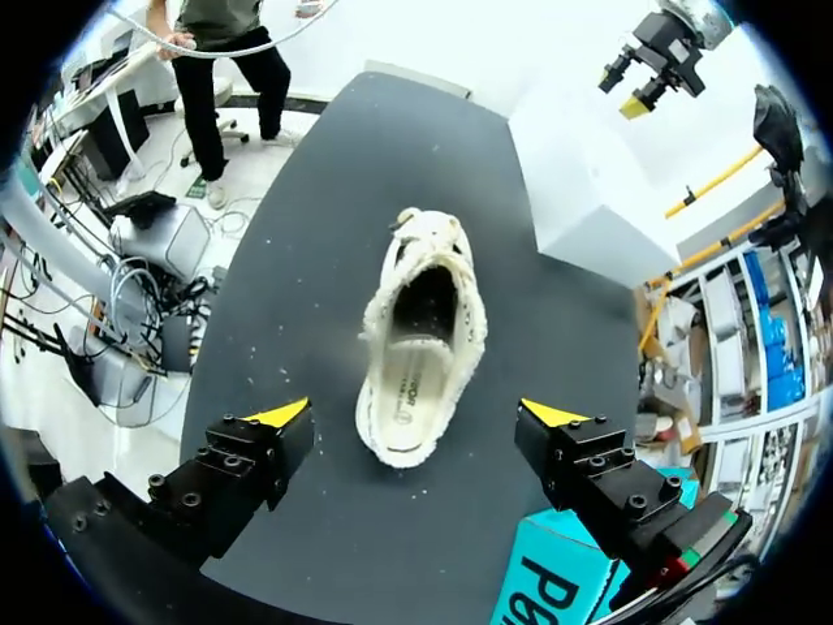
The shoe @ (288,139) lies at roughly 115.7 cm from the camera.
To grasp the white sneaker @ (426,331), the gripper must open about 9.2 cm.
